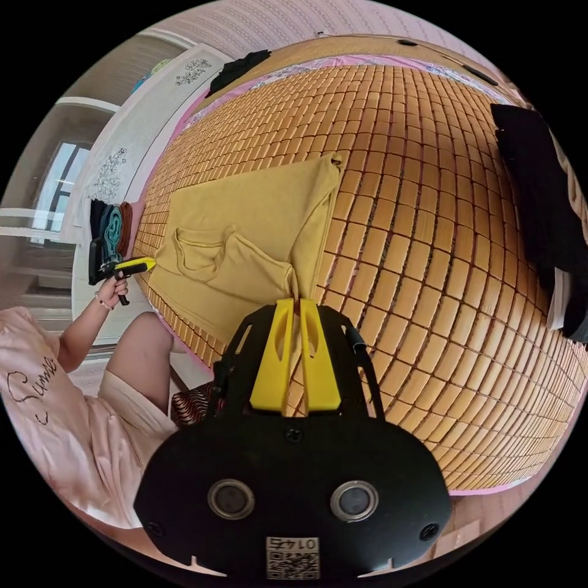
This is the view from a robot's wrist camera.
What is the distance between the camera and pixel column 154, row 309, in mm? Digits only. 396
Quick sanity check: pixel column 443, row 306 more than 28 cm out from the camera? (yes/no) no
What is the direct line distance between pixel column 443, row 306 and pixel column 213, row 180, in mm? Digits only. 447
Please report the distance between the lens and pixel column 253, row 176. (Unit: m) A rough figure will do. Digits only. 0.22
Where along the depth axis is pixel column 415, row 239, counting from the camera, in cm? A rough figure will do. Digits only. 14
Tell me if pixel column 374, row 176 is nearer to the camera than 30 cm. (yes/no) yes
